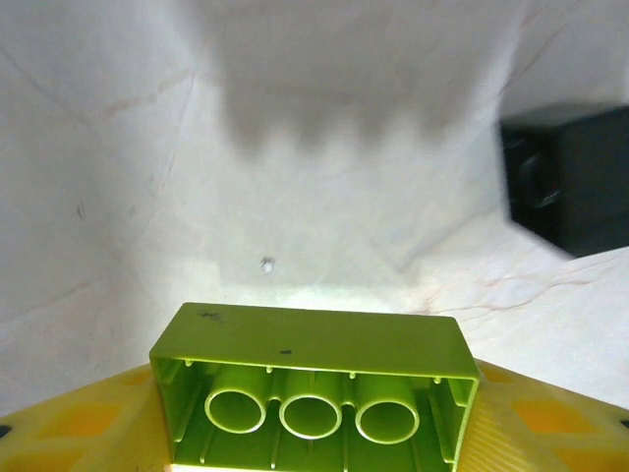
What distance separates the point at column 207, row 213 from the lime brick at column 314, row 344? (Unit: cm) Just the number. 6.0
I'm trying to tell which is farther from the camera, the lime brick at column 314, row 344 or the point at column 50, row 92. point at column 50, row 92
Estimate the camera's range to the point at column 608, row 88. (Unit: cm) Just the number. 10.5
